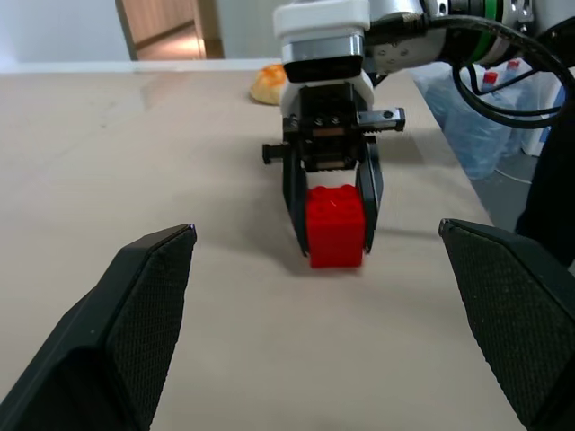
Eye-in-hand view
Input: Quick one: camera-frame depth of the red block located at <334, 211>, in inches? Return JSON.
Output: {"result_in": 7.7}
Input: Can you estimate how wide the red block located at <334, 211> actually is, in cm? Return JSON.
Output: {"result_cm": 3.1}
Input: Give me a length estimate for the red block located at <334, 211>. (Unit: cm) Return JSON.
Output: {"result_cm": 4.6}
